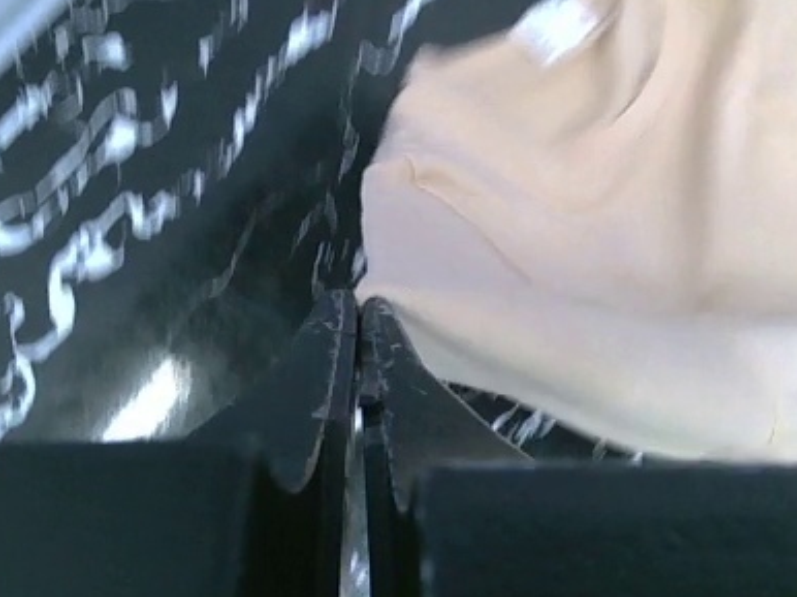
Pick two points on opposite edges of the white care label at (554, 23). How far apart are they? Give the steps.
Actual size ~ 3.5 cm
Edges: (534, 4), (577, 46)
Size in pixels = sqrt((577 - 534)**2 + (46 - 4)**2) = 60 px
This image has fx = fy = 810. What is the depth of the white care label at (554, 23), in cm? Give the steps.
Distance = focal length * actual size / size in pixels = 810 * 3.5 / 60 = 47.2 cm
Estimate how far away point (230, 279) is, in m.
0.388
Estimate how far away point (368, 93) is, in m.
0.422
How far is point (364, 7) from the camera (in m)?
0.436
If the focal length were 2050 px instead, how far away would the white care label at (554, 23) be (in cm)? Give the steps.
Distance = focal length * actual size / size in pixels = 2050 * 3.5 / 60 = 119.6 cm
